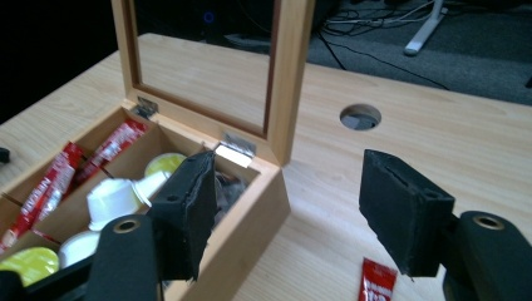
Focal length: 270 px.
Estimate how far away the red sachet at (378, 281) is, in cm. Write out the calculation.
Actual span: about 2.6 cm
Opposite edges: (361, 279), (395, 283)
Span in pixels = sqrt((395 - 361)^2 + (283 - 279)^2) = 34 px
Distance = focal length * actual span / span in pixels = 270 * 2.6 / 34 = 20.6 cm
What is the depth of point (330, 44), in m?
1.65
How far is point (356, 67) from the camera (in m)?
1.46
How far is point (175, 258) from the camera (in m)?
0.07
